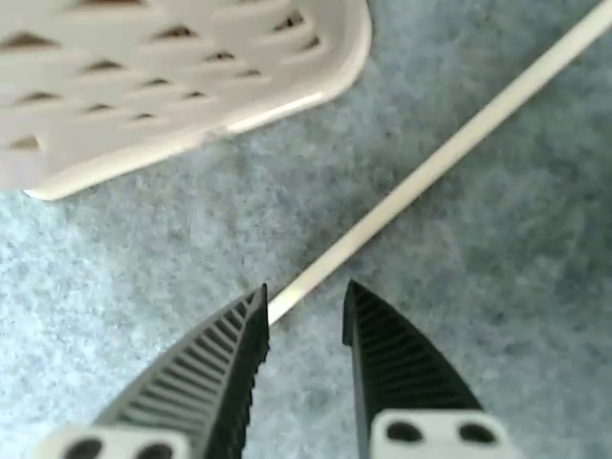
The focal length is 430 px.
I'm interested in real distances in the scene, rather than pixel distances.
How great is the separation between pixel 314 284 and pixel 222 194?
4.3 cm

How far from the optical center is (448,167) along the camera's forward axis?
12.5 cm

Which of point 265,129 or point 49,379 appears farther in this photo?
point 49,379

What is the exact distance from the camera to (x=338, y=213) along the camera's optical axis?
0.444ft

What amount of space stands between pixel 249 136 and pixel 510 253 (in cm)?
8.6

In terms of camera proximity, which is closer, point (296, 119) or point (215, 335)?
point (215, 335)

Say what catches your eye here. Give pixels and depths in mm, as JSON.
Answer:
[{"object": "chopstick", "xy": [449, 153], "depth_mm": 124}]

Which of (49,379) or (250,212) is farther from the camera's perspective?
(49,379)

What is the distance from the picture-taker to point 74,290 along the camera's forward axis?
0.164 meters

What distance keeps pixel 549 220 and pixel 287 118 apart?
0.081 metres

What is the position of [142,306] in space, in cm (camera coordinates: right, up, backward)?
(-5.9, -2.7, -15.8)

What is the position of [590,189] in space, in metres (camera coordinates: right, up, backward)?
(0.077, 0.011, -0.117)

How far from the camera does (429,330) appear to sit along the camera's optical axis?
134 mm

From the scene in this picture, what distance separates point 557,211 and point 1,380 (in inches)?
8.42

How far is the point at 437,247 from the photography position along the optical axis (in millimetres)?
129

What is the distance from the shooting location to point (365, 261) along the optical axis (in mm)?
135

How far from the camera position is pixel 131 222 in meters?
0.153

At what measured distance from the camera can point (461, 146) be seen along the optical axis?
0.403 ft
